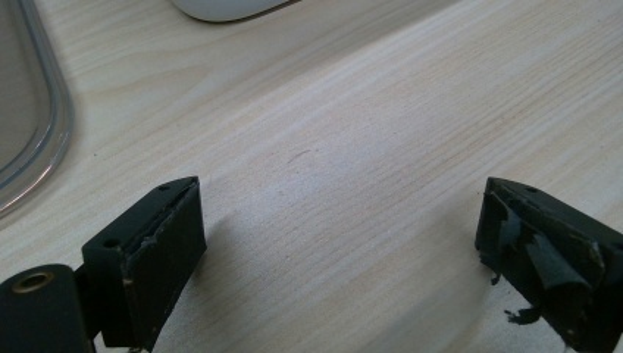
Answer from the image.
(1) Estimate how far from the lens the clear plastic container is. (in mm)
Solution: 123 mm
